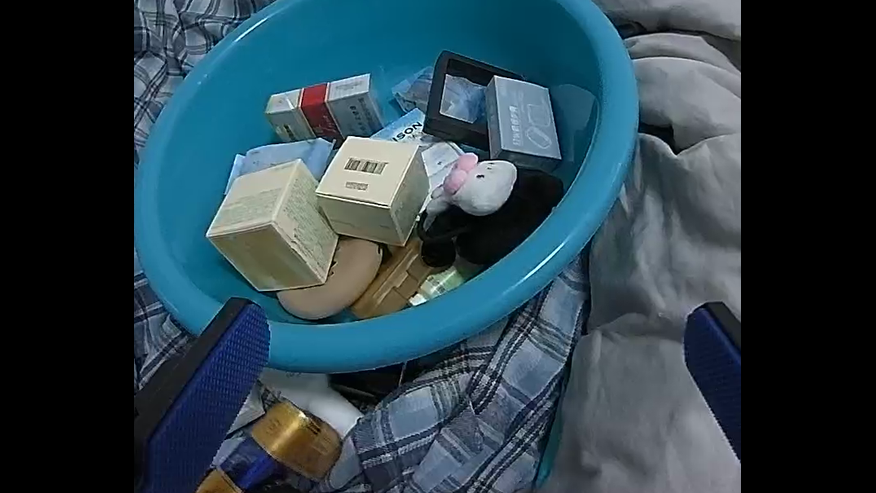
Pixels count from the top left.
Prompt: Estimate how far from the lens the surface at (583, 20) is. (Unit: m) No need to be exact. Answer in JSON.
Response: {"estimate_m": 0.29}

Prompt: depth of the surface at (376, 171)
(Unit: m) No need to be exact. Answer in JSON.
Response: {"estimate_m": 0.30}

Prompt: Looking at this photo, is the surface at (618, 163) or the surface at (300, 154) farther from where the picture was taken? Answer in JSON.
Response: {"estimate": "surface at (300, 154)"}

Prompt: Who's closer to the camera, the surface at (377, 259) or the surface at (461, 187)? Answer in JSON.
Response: {"estimate": "surface at (461, 187)"}

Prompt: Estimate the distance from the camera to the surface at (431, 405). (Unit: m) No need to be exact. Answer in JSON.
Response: {"estimate_m": 0.26}

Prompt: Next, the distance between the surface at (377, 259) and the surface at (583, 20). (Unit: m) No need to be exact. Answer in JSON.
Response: {"estimate_m": 0.21}

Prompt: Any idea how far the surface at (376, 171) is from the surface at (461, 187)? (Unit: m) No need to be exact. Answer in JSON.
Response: {"estimate_m": 0.06}

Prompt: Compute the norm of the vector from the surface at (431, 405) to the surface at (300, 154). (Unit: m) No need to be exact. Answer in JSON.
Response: {"estimate_m": 0.21}

